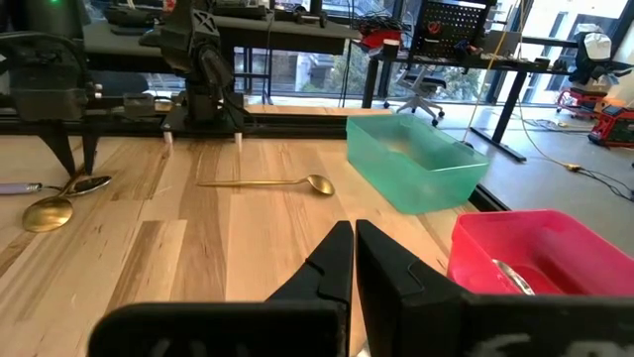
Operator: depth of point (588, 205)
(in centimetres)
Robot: 224.2 centimetres
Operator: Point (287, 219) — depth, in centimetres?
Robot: 36.9 centimetres
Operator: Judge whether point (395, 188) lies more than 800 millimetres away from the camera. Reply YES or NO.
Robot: NO
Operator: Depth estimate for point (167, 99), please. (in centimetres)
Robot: 59.0 centimetres
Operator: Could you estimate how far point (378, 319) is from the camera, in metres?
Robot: 0.075 metres
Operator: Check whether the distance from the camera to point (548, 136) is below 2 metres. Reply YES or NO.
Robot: NO
